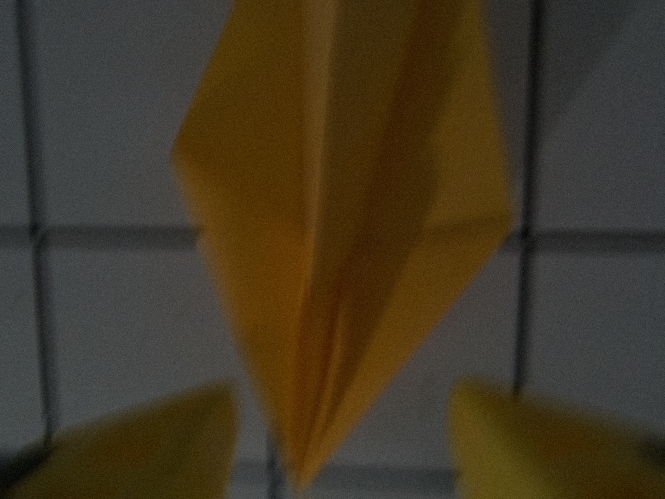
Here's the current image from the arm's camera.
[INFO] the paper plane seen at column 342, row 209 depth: 13.5 centimeters
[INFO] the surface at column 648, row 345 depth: 15.9 centimeters
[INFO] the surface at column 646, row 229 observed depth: 15.4 centimeters
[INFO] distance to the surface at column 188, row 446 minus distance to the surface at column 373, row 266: -8.1 centimeters
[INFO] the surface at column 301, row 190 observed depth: 14.9 centimeters
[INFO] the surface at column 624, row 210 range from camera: 15.4 centimeters
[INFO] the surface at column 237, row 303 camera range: 15.3 centimeters
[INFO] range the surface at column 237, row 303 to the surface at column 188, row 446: 8.7 centimeters
